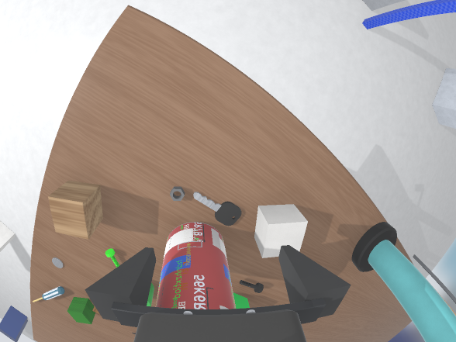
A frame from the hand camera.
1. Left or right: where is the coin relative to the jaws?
Left
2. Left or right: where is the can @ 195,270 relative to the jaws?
Left
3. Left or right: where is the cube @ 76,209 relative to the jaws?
Left
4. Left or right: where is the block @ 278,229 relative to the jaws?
Right
